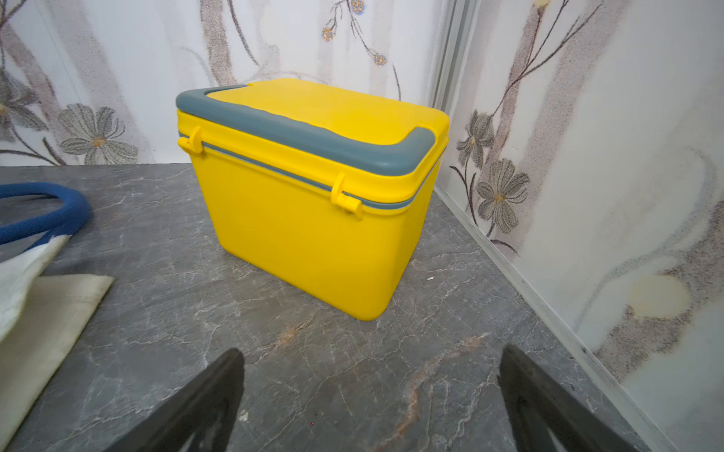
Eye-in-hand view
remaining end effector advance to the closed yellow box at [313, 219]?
115 mm
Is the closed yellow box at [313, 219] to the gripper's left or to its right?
left
